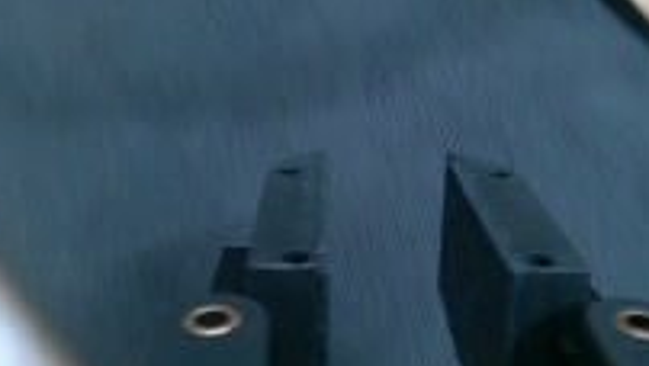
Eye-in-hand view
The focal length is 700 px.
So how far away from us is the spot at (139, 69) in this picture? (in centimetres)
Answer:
Estimated at 16.0 centimetres.
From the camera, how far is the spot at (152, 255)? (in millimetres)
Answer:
Around 128 millimetres.
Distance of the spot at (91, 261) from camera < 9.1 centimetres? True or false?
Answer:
false
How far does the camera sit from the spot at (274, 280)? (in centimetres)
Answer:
Roughly 7.3 centimetres.
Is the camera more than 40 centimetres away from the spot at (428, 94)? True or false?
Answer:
false
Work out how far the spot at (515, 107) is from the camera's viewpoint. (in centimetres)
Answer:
Its depth is about 18.5 centimetres.
